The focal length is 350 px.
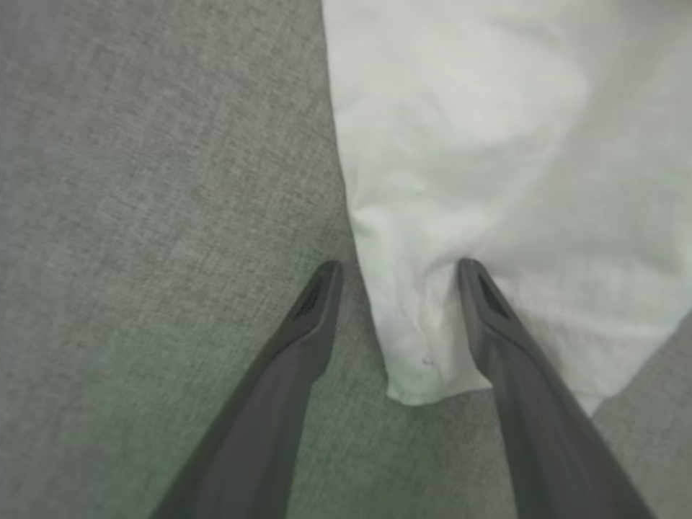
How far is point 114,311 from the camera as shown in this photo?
9.1cm

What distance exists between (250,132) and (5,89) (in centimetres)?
6.0

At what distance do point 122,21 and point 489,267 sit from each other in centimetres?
11.0

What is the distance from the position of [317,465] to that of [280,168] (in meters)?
0.077

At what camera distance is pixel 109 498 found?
9.6 cm

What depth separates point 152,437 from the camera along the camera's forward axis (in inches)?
3.68

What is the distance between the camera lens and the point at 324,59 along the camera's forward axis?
84 millimetres

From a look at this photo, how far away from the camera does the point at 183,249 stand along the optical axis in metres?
0.089

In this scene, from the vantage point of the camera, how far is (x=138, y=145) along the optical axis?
0.087m

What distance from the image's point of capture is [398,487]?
9.6cm

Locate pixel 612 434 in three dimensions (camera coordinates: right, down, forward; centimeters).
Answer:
(8.0, 5.3, 9.7)

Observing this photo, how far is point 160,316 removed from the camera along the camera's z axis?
0.090 m

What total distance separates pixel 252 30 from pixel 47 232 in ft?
0.225

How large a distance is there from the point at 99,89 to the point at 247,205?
0.044 m

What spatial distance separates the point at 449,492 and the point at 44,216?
0.126 metres

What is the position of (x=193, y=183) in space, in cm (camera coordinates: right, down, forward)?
(-3.6, -1.8, 8.7)

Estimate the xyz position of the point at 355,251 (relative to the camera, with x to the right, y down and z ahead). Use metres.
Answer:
(0.002, -0.002, 0.089)

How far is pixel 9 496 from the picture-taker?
0.316 feet
